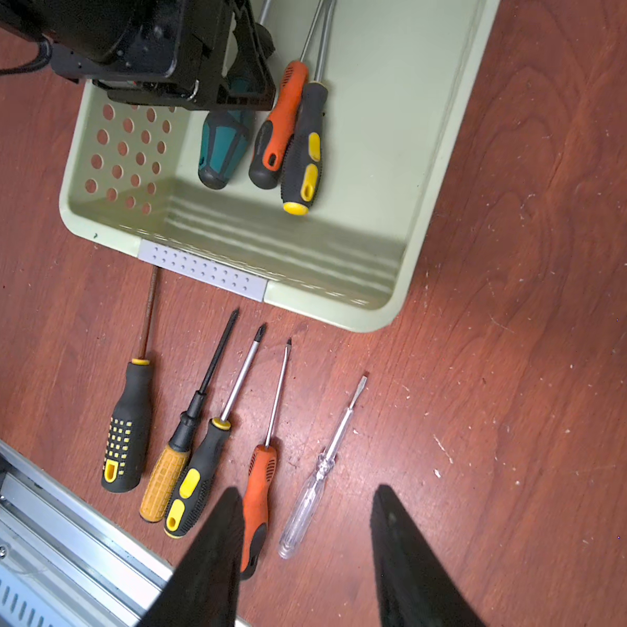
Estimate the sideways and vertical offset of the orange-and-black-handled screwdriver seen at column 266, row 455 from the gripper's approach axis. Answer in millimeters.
Aligning the claw with the orange-and-black-handled screwdriver seen at column 266, row 455 in gripper coordinates takes 36 millimeters left and 108 millimeters down.
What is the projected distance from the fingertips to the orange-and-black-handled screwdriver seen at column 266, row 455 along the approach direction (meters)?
In the gripper's forward direction, the gap from the tips to the orange-and-black-handled screwdriver seen at column 266, row 455 measures 0.116 meters.
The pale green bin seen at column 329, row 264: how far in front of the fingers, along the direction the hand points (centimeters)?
Looking down the gripper's axis, the fingertips are behind the pale green bin seen at column 329, row 264 by 17.4 centimeters.
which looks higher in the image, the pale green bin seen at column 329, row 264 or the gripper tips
The pale green bin seen at column 329, row 264 is higher in the image.
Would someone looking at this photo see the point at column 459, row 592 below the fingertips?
Yes.
